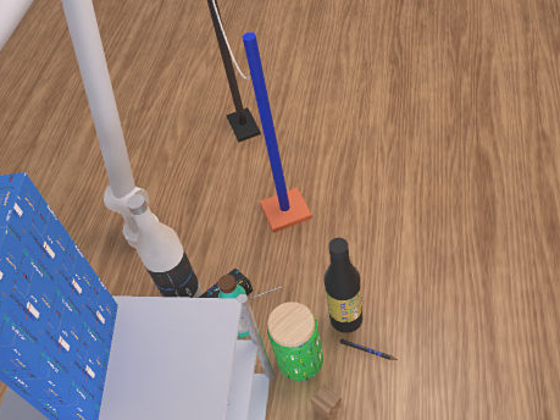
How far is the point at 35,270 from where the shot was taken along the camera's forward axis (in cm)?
64.2

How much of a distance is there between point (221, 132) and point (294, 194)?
11.70 inches

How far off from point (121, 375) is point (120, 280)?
18.07 inches

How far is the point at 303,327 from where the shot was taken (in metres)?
0.94

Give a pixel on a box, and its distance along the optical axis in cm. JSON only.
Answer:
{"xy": [27, 302], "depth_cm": 61.7}

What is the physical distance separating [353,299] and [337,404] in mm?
174

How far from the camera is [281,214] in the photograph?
49.63 inches

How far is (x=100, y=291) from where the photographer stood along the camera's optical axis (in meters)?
0.81

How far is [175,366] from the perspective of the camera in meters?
0.79

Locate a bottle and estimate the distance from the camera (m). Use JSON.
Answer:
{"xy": [343, 288], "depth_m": 0.972}

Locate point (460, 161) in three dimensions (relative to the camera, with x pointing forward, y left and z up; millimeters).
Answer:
(1302, -384, 102)

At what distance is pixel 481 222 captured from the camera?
3.921ft

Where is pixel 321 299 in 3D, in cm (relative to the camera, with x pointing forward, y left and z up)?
(113.4, -7.8, -17.1)

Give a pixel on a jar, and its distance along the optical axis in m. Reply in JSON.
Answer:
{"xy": [295, 341], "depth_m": 0.928}

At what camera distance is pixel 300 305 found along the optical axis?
967mm

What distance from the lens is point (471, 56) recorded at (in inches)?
59.45

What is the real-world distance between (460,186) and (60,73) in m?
1.17
